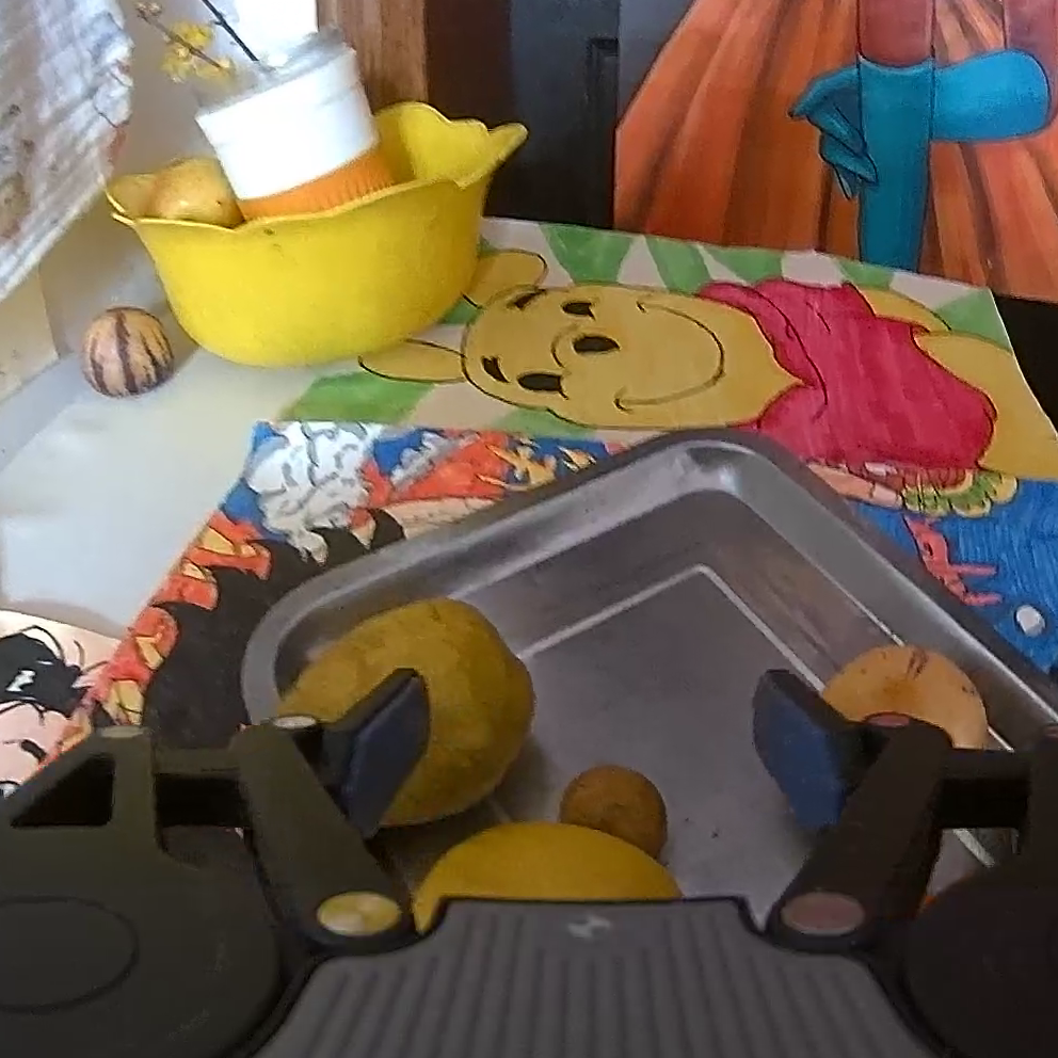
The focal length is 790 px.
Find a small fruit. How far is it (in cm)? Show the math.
Location: (611, 799)
Endpoints: (568, 784), (666, 823)
Size in the image = sqrt((666 - 568)^2 + (823 - 784)^2) = 105 px
Real size: about 2.6 cm
Distance = focal length * real size / size in the image = 790 * 2.6 / 105 = 19.6 cm
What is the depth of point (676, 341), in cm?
41.7
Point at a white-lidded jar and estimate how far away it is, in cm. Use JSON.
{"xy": [291, 140], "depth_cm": 31.7}
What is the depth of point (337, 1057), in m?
0.039
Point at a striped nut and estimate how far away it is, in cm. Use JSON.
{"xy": [125, 347], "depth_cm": 35.0}
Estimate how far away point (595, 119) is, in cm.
67.1
